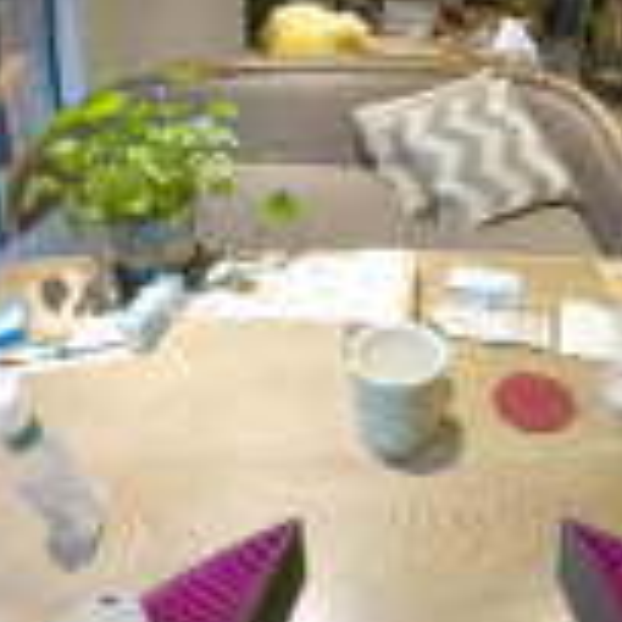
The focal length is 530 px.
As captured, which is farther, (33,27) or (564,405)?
(33,27)

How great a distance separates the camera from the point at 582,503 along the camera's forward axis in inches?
16.14

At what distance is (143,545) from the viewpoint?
423mm

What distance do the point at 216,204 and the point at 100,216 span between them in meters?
0.788

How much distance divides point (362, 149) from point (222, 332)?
107.6cm

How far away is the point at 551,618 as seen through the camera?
0.328 metres

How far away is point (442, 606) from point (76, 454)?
0.390 m

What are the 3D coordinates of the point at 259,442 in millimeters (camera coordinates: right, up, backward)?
(-54, -126, -511)

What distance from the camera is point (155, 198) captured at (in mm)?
655

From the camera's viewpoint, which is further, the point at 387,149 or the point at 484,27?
the point at 484,27

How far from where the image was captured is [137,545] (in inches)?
16.63

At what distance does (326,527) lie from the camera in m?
0.428

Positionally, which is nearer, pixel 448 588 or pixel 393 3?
pixel 448 588

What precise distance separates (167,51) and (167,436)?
2.428 meters

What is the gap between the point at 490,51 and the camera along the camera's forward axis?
2399 millimetres

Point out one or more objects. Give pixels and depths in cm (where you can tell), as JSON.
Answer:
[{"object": "white mug", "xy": [399, 393], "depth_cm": 42.8}, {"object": "red coaster", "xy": [533, 405], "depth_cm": 51.5}, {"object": "potted green plant", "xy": [137, 173], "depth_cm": 63.3}, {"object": "clear water bottle", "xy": [51, 484]}, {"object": "light wooden table", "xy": [332, 533], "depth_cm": 42.2}]

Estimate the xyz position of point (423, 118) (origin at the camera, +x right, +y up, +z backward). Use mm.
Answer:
(287, 525, -1363)

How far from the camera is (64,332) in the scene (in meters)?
0.672
